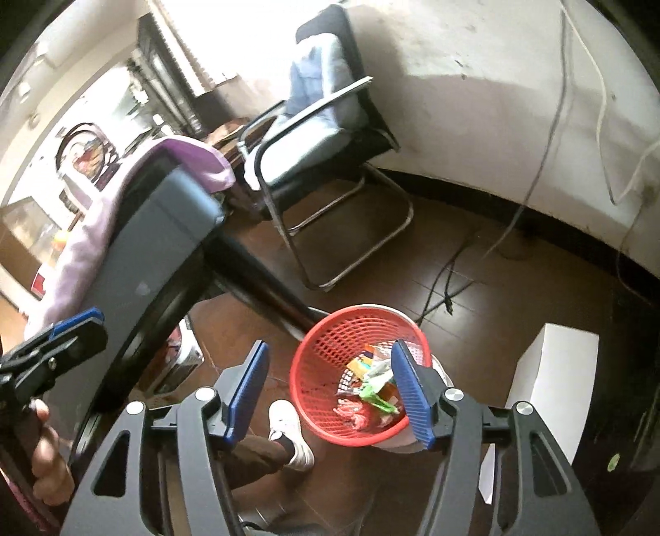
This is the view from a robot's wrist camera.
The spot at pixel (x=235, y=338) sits 108 cm from the camera.
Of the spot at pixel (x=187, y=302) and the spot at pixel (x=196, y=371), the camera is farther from the spot at pixel (x=196, y=371).
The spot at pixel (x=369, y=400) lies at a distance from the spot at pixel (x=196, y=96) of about 164 cm.
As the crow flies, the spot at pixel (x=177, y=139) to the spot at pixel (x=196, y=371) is 116 cm.
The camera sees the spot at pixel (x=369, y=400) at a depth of 31 cm.
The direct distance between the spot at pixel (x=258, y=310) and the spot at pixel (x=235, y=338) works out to 78 cm.
